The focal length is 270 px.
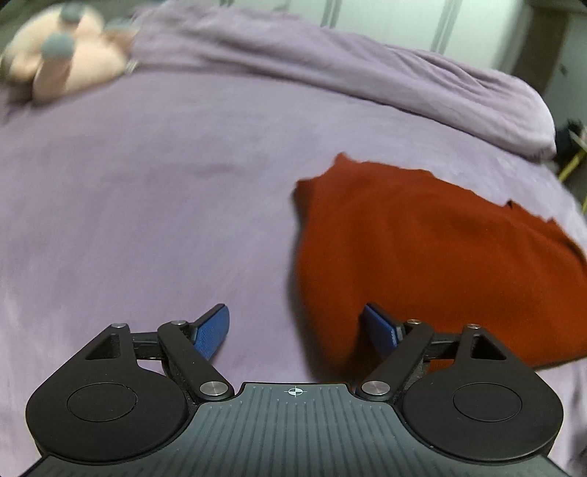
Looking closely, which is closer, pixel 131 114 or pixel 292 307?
pixel 292 307

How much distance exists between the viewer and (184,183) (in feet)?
0.82

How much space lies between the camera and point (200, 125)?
1.107ft

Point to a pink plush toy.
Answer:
(62, 55)

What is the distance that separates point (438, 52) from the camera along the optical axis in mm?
1379

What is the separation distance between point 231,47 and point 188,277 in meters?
0.62

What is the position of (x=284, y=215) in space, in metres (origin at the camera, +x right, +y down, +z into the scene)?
(-0.009, -0.025, 0.243)

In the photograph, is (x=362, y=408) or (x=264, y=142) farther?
(x=264, y=142)

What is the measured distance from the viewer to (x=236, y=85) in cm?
47.2

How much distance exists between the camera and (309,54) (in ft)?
1.71

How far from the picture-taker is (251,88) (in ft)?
1.54

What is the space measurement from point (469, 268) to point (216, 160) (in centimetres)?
27.2

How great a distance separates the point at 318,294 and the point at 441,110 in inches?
23.21

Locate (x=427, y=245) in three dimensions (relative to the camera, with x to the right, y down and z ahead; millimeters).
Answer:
(110, 1, 210)

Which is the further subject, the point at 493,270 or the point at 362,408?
the point at 493,270

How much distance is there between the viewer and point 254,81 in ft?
1.66

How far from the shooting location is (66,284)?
0.15 meters

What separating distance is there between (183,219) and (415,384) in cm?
21.1
